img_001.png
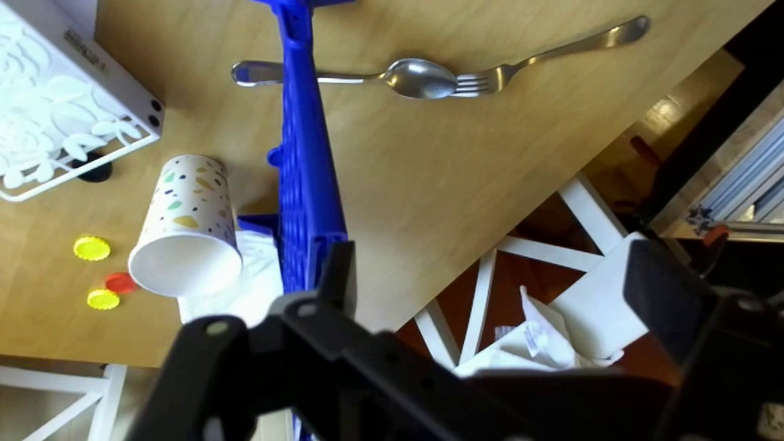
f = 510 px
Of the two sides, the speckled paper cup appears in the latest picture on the left.
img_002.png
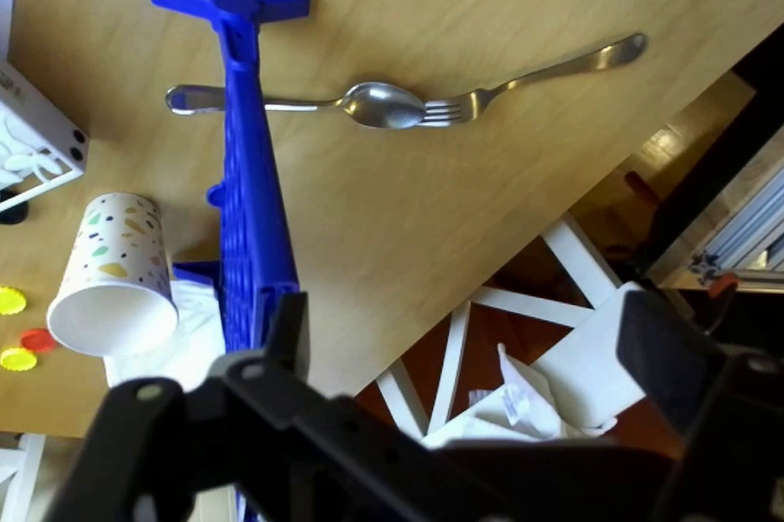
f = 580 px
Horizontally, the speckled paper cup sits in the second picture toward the left.
